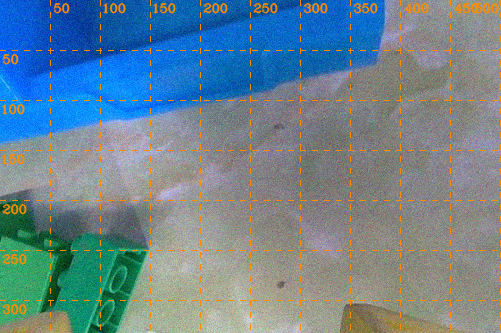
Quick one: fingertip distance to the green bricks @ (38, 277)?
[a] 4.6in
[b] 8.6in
a
